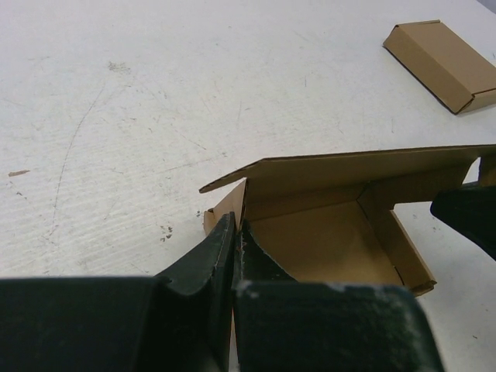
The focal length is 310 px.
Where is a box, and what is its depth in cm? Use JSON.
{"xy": [452, 70], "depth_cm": 33.1}
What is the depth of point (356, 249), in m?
0.218
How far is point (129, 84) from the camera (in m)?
0.270
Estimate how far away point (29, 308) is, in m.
0.032
